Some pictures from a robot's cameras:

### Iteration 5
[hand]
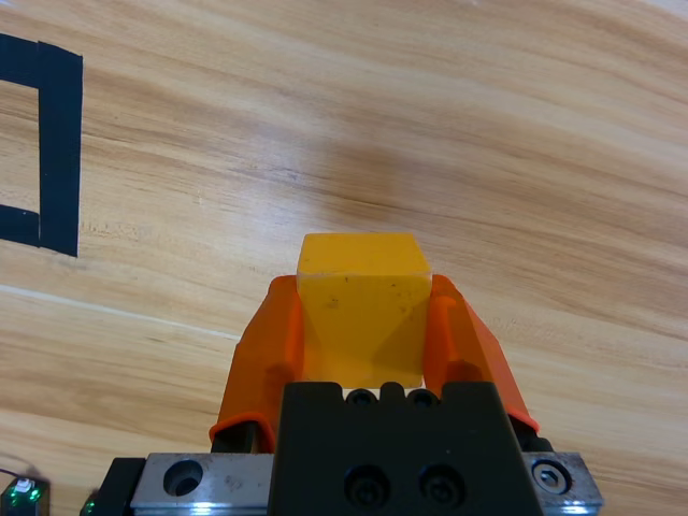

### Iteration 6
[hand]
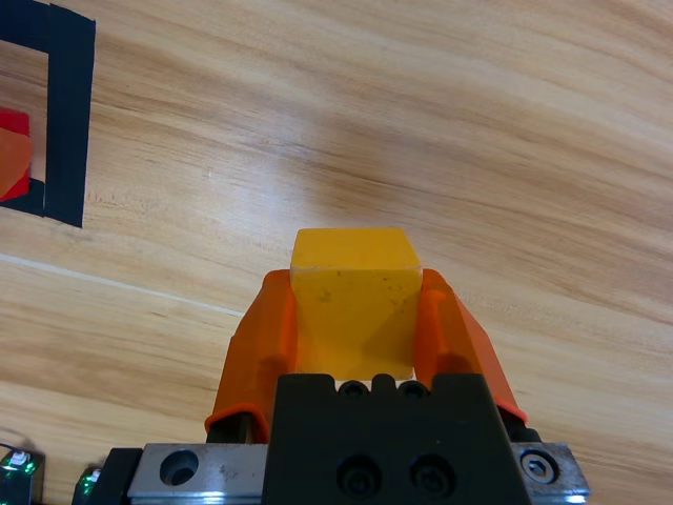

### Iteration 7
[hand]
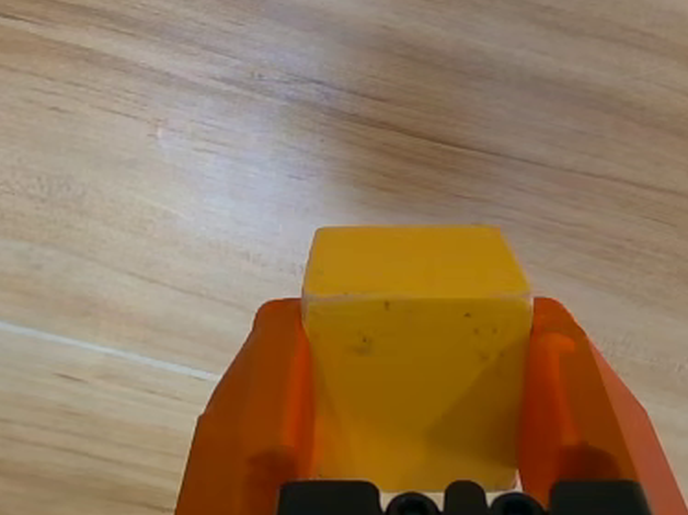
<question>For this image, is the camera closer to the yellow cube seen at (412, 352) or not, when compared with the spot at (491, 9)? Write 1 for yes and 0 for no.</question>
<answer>1</answer>
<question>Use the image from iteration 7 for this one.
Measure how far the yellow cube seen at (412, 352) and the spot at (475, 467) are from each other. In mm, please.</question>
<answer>roughly 29 mm</answer>
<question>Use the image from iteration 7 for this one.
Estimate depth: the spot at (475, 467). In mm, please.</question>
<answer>roughly 137 mm</answer>
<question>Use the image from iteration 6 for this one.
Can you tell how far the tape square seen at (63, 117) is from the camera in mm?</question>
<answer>roughly 200 mm</answer>
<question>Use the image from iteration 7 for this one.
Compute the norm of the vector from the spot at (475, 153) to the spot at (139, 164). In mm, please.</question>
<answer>roughly 101 mm</answer>
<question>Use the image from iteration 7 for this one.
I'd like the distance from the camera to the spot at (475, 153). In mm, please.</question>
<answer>roughly 215 mm</answer>
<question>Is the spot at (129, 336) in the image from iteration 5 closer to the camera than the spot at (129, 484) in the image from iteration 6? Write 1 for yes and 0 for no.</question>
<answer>0</answer>
